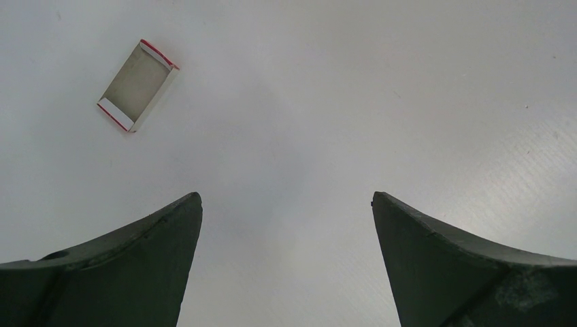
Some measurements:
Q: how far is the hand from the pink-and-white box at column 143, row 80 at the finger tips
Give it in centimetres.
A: 17.9
